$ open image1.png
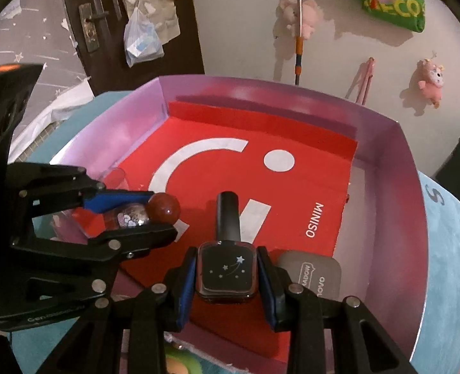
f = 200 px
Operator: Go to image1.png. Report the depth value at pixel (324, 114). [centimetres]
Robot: 18.1cm
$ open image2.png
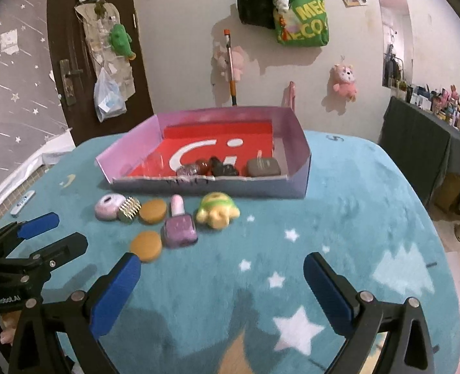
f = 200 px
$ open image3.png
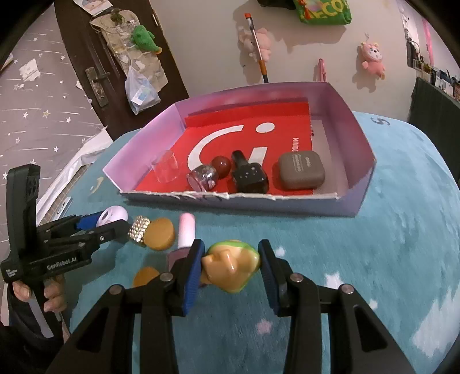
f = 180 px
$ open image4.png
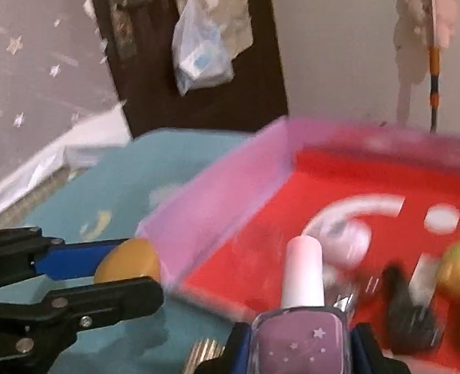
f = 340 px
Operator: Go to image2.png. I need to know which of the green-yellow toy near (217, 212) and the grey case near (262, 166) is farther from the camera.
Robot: the grey case
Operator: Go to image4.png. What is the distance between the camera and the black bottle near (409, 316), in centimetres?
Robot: 17.5cm
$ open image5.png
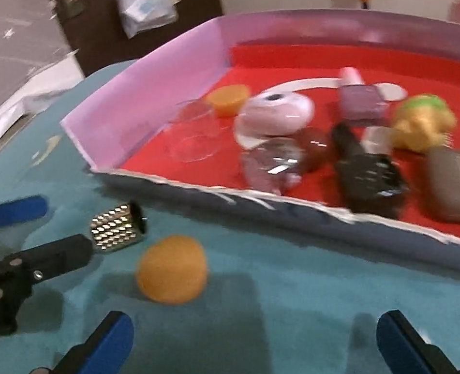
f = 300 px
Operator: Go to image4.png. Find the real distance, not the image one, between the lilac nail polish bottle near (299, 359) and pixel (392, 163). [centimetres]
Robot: 27.4cm
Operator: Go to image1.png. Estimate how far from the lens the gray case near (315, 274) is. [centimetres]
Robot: 10.8cm
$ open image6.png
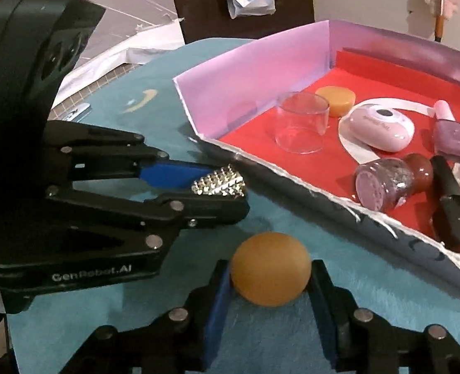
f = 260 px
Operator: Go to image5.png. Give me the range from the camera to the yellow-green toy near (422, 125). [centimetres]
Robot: 14.3cm
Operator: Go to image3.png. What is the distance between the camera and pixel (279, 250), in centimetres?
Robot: 14.2cm
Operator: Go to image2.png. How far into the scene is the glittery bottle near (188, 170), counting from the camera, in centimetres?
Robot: 28.3cm
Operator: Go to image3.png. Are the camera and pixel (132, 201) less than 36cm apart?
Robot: yep
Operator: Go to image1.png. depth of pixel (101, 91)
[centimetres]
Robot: 66.8cm
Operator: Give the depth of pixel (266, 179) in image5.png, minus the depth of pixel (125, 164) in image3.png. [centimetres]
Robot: -8.9cm
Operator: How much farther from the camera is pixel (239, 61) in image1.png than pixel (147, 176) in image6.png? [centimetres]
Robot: 93.0cm
